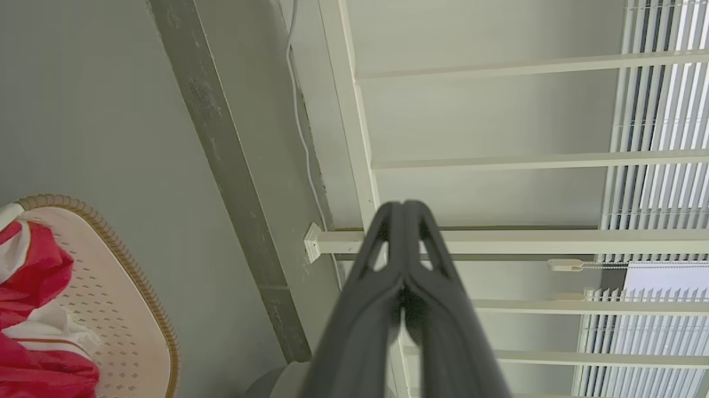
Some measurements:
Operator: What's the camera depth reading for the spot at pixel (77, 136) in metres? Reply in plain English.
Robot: The distance between the lens and the spot at pixel (77, 136) is 0.544 m.
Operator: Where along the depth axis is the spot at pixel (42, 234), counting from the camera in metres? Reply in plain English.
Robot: In camera coordinates, the spot at pixel (42, 234) has a depth of 0.404 m.
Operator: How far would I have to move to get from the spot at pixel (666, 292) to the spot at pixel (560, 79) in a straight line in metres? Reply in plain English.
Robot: The straight-line distance between the spot at pixel (666, 292) and the spot at pixel (560, 79) is 0.576 m.
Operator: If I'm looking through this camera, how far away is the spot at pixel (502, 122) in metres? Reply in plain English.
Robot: The distance from the camera to the spot at pixel (502, 122) is 1.016 m.
